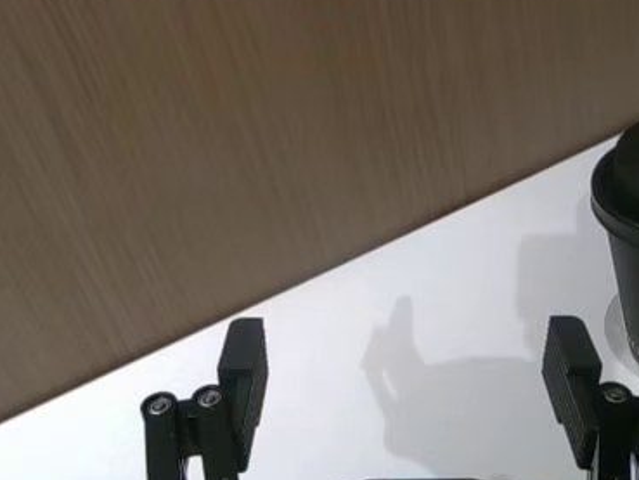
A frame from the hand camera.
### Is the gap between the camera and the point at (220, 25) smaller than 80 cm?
Yep

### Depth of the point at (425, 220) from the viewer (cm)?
About 43.6 cm

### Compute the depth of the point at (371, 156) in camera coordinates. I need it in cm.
About 40.2 cm

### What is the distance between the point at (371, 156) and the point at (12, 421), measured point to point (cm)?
About 24.2 cm

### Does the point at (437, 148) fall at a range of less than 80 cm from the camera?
Yep

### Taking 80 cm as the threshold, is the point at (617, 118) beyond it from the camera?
Nope

